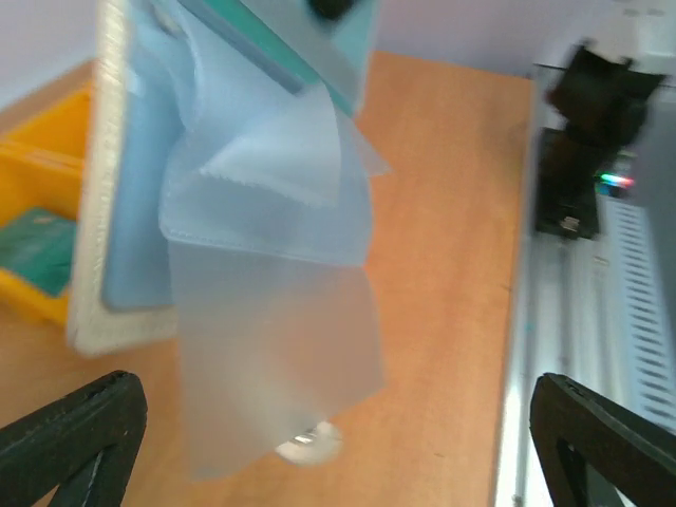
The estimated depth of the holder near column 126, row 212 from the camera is 9.6 cm.
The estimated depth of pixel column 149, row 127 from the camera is 9.3 cm.
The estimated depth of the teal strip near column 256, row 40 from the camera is 11.6 cm.
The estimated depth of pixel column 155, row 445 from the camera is 29.2 cm.
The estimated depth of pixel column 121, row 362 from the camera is 33.1 cm.
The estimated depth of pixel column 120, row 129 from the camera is 8.9 cm.
